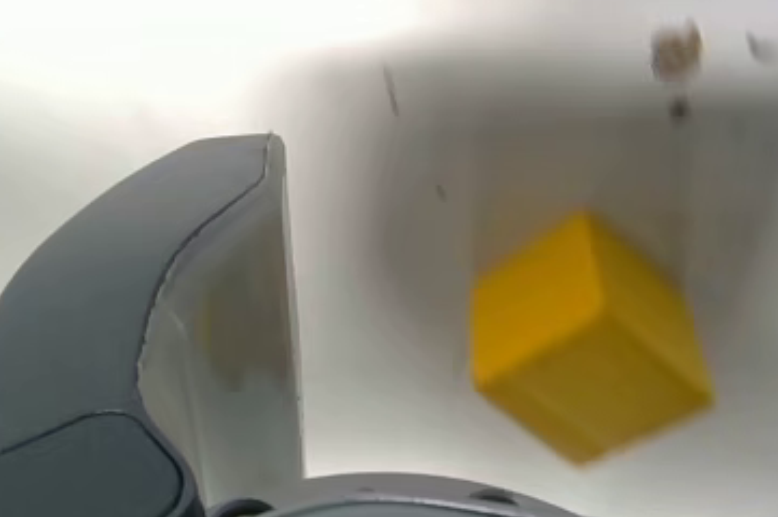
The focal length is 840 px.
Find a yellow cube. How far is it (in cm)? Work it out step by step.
Position in the image: (585, 337)
Opposite edges: (520, 250), (641, 436)
Size in the image = √((641 - 520)² + (436 - 250)²) = 222 px
True size ≈ 5.4 cm
Distance from the camera = focal length · true size / size in the image = 840 · 5.4 / 222 = 20.4 cm
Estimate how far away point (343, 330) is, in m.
0.257
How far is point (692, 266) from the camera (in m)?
0.220
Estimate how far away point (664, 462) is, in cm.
26.7
